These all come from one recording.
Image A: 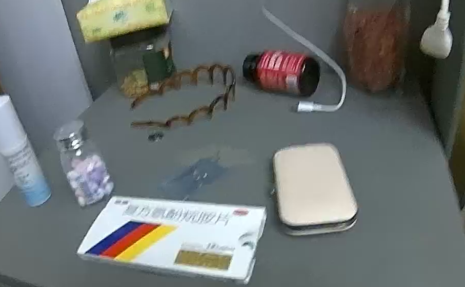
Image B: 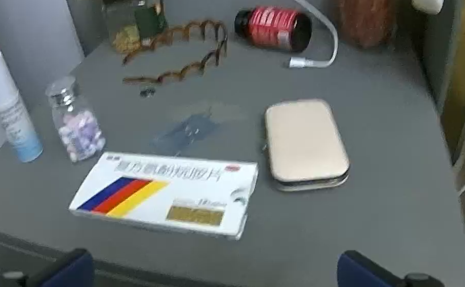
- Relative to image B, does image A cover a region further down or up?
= up
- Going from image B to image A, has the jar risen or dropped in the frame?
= dropped
